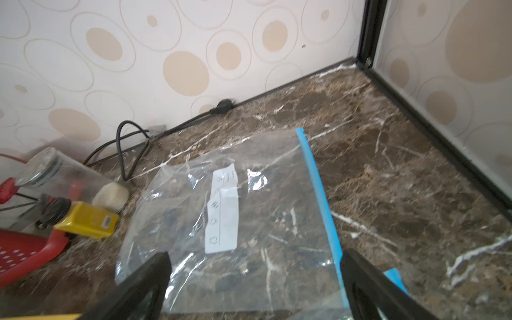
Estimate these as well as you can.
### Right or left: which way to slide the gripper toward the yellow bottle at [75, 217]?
left

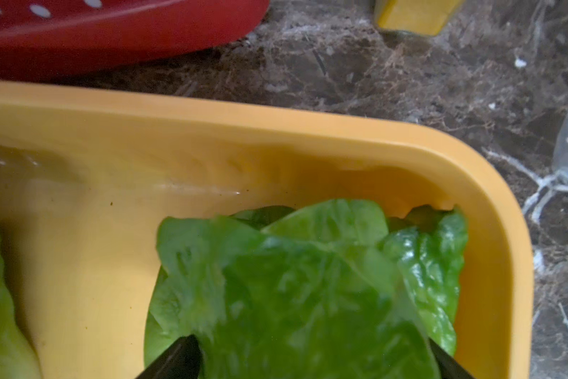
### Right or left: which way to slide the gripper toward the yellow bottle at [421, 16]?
right

